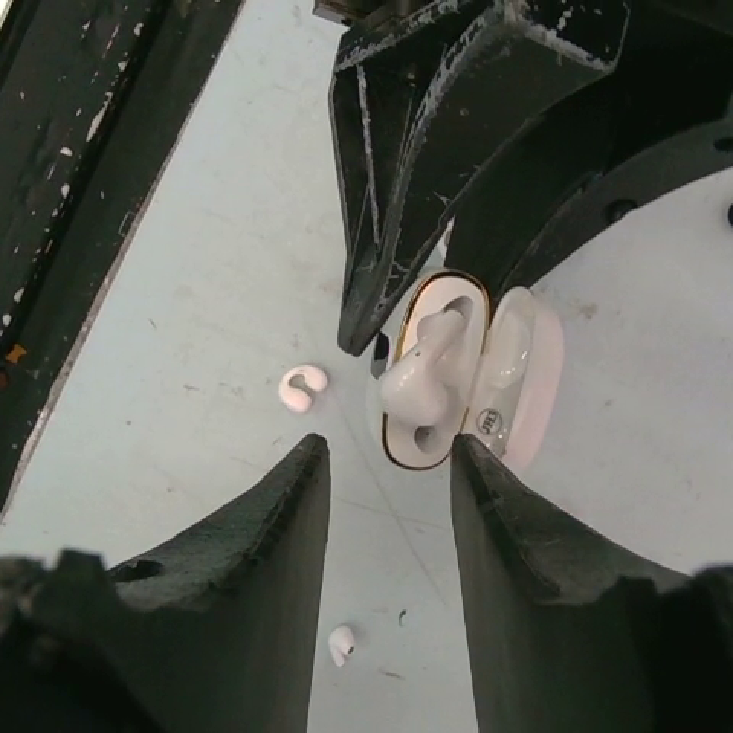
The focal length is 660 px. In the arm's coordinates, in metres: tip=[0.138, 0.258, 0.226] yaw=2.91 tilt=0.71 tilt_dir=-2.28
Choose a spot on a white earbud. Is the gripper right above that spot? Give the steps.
White earbud: at (414, 390)
Where the gripper would land: (238, 299)
Gap right in the image ≈ 0.011 m
Gap up in the image ≈ 0.010 m, ignoring height (the point only appears below the landing spot because of the viewpoint)
Image right, in the arm's axes = (cos(yaw), sin(yaw)) = (cos(2.91), sin(2.91)) = (-0.973, 0.230)
Image up, in the arm's axes = (-sin(yaw), cos(yaw)) = (-0.230, -0.973)
Move = gap right × image right + gap up × image up = 0.011 × (-0.973, 0.230) + 0.010 × (-0.230, -0.973) = (-0.013, -0.007) m
New position = tip + move = (0.138, 0.258) + (-0.013, -0.007) = (0.125, 0.251) m
Length of the move = √((-0.013)² + (-0.007)²) = 0.015 m
Lined up (within 0.02 m)? 0.015 < 0.02, so yes
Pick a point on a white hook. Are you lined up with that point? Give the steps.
White hook: at (297, 397)
Where the gripper would land: (238, 299)
Gap right in the image ≈ 0.028 m
Gap up in the image ≈ -0.056 m
Image right, in the arm's axes = (cos(yaw), sin(yaw)) = (cos(2.91), sin(2.91)) = (-0.973, 0.230)
Image up, in the arm's axes = (-sin(yaw), cos(yaw)) = (-0.230, -0.973)
Move = gap right × image right + gap up × image up = 0.028 × (-0.973, 0.230) + (-0.056) × (-0.230, -0.973) = (-0.014, 0.061) m
New position = tip + move = (0.138, 0.258) + (-0.014, 0.061) = (0.124, 0.319) m
Length of the move = √((-0.014)² + 0.061²) = 0.063 m
Lined up (within 0.02 m)? 0.063 ≥ 0.02, so no
